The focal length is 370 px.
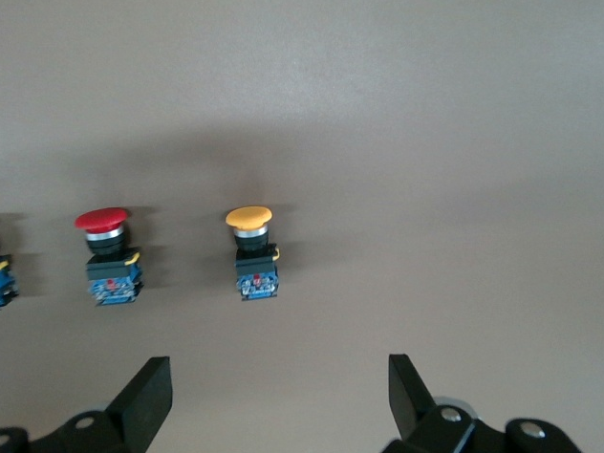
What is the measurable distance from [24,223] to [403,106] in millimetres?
343

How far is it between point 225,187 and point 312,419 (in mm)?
275

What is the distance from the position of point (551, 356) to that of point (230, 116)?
1.446 feet

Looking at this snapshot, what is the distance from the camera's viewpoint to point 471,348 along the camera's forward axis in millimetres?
406

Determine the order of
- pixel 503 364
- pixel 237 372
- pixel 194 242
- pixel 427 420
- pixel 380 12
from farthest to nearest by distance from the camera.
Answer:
pixel 503 364 → pixel 237 372 → pixel 194 242 → pixel 380 12 → pixel 427 420

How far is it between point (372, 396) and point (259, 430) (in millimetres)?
131

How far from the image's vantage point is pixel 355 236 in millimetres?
353

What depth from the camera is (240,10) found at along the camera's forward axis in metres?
0.287

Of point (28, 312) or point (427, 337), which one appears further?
point (427, 337)

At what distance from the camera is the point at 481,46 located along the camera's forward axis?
31.4 cm

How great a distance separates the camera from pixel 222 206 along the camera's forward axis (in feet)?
1.086

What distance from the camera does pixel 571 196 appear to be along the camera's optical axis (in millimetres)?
365

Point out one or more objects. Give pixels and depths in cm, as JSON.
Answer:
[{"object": "yellow button", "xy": [252, 249], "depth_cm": 32.0}]

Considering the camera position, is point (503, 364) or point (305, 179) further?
point (503, 364)

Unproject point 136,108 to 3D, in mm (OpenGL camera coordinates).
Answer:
(-135, 96, -299)

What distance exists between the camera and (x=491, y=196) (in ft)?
1.166

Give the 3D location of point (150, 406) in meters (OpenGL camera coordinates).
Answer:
(-0.053, -0.064, -0.130)

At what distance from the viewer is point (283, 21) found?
0.958 feet
